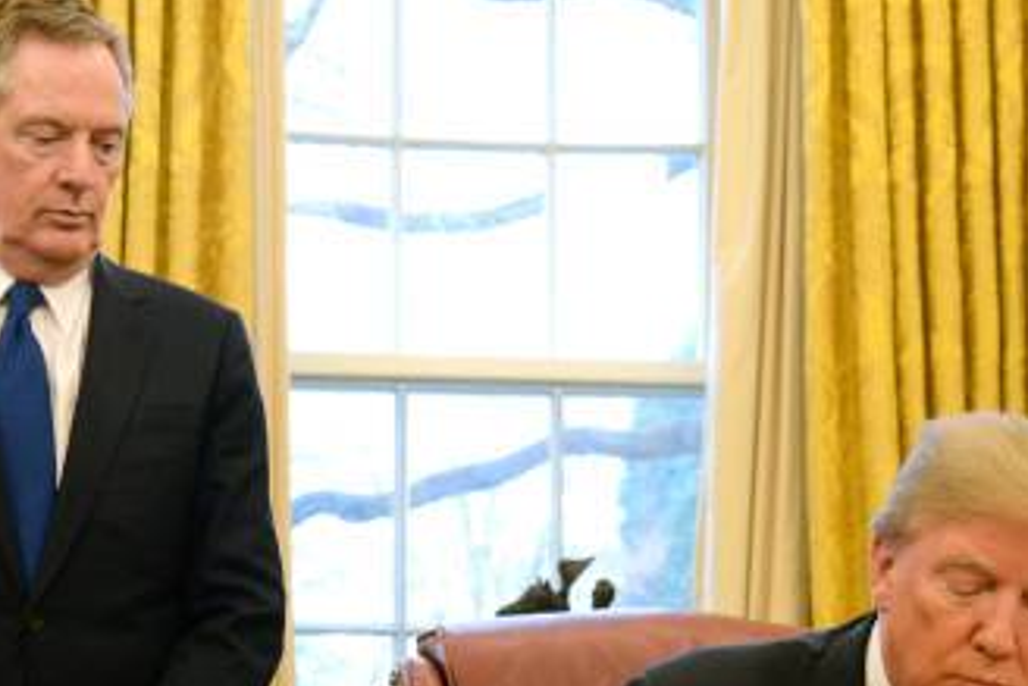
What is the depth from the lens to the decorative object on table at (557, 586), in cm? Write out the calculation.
Edge pixels: (498, 609), (615, 600)
True size parallel to the image plane ≈ 19.0 cm
Size in pixels = √((615 - 498)² + (609 - 600)²) = 117 px
Focal length ≈ 2150 px
Distance from the camera = focal length · true size / size in pixels = 2150 · 19.0 / 117 = 349.1 cm
